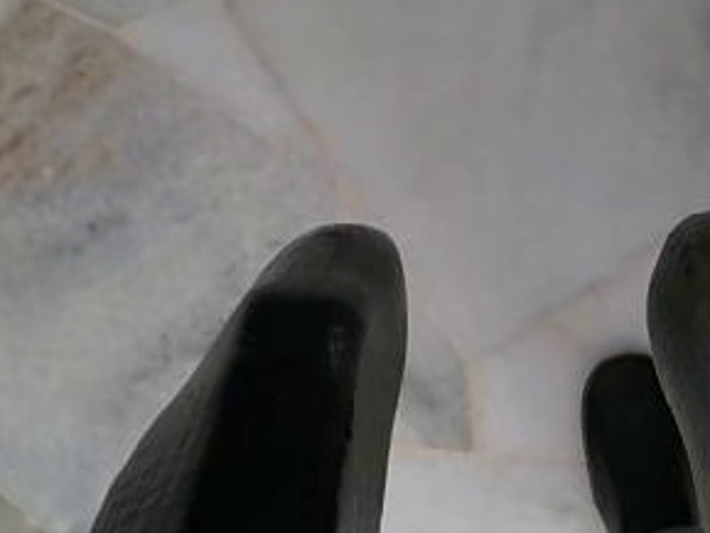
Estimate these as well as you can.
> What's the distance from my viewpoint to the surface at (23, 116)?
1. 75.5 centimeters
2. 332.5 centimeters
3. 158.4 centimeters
1
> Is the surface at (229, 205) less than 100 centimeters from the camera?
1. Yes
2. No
1
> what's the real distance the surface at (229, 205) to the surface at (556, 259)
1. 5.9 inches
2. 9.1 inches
2
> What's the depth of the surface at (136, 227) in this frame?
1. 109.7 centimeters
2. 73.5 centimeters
2
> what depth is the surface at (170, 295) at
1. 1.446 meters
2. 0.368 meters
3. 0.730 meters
3
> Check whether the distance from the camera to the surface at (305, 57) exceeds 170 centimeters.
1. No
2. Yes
1
